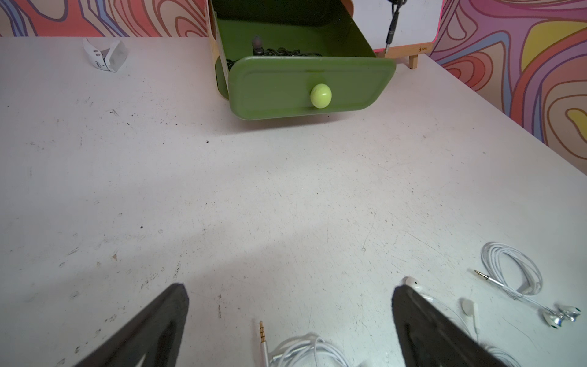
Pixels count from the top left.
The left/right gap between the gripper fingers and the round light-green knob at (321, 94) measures 2.9 cm to the right.
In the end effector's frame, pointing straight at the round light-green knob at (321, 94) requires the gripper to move up.
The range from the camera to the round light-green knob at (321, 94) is 22.3 cm.
